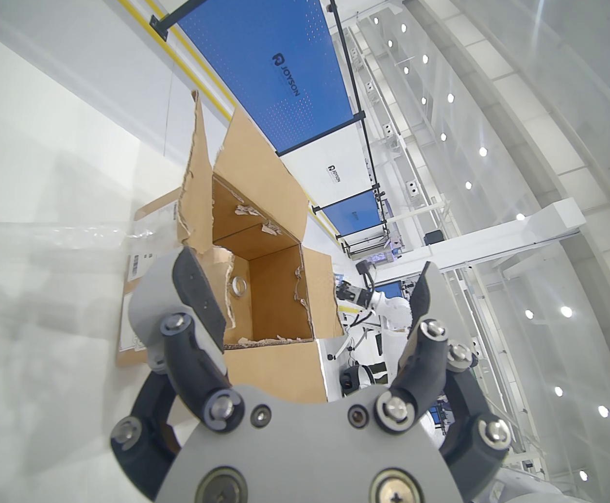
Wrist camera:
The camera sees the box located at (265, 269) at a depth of 0.605 metres.
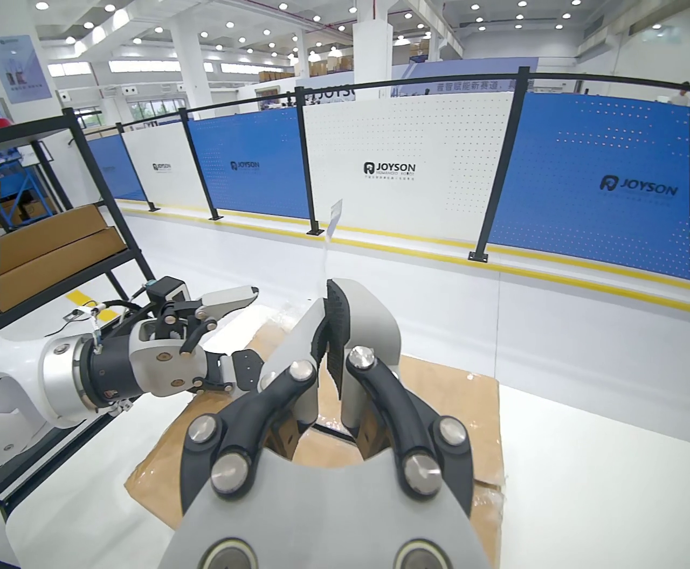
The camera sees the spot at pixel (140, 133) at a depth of 2.728 metres.
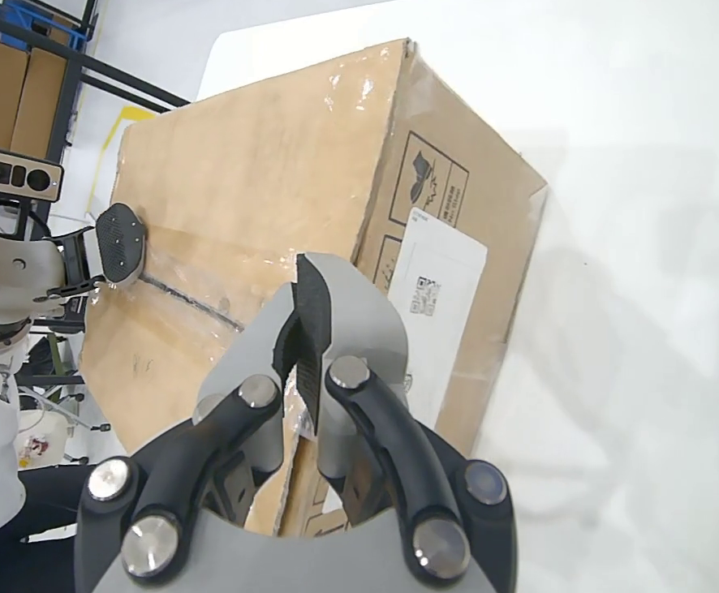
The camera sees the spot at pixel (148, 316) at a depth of 0.258 metres.
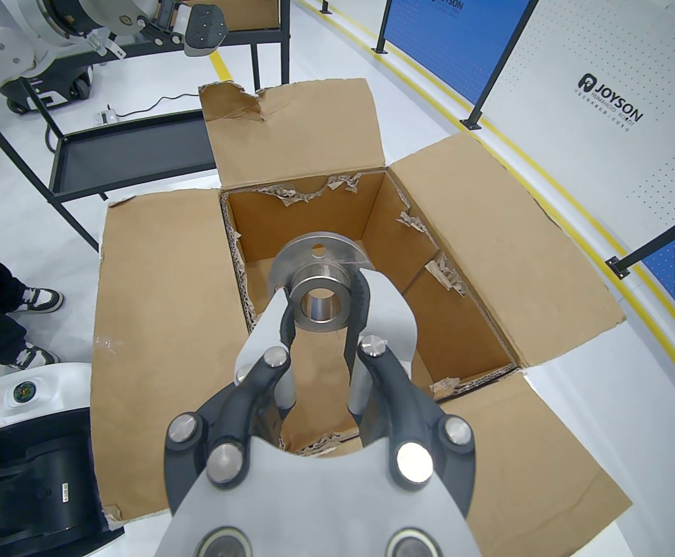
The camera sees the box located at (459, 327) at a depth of 0.297 metres.
